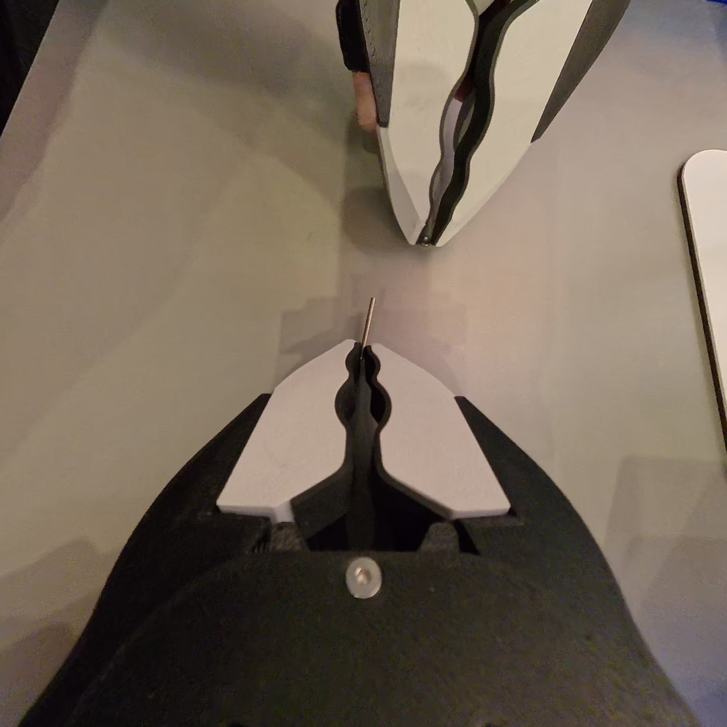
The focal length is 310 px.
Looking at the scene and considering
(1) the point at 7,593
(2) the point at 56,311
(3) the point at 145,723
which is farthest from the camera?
(2) the point at 56,311

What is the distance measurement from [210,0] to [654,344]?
0.341m

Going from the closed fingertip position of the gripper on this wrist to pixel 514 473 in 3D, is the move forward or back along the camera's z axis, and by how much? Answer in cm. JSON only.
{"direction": "back", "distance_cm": 7.3}

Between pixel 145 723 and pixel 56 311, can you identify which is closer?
pixel 145 723

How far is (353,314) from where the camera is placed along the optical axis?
15.6 centimetres

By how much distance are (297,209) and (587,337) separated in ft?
0.564

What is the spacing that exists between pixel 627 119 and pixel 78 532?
381 millimetres

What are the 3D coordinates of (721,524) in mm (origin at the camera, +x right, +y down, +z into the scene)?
(171, 77, 146)

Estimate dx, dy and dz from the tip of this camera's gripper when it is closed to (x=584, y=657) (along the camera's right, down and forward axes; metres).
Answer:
(0.030, 0.048, -0.103)

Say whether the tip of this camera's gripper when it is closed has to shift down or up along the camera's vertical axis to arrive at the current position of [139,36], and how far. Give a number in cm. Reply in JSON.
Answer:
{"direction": "up", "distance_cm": 18.9}

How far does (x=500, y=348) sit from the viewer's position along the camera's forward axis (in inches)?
6.24

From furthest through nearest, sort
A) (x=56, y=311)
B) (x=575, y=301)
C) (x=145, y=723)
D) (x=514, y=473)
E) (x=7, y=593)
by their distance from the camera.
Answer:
1. (x=575, y=301)
2. (x=56, y=311)
3. (x=7, y=593)
4. (x=514, y=473)
5. (x=145, y=723)

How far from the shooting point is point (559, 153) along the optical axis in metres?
0.192

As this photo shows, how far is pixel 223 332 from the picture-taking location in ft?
0.486

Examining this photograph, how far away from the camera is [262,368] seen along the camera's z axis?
0.479ft

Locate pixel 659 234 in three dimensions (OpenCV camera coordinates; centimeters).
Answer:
(17.9, -7.8, 18.4)

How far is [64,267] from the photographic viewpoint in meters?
0.148

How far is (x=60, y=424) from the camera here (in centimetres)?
13.2

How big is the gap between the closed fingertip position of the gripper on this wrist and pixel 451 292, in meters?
0.059

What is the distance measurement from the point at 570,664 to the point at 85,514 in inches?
6.55

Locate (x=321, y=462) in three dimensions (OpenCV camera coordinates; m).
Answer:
(-0.010, 0.024, 0.074)

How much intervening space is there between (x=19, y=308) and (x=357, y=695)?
201 mm

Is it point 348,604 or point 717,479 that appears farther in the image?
point 717,479

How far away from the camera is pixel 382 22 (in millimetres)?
99

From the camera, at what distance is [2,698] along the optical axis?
11.0 cm

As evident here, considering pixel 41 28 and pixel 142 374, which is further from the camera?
pixel 41 28

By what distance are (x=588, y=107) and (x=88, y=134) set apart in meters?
0.305
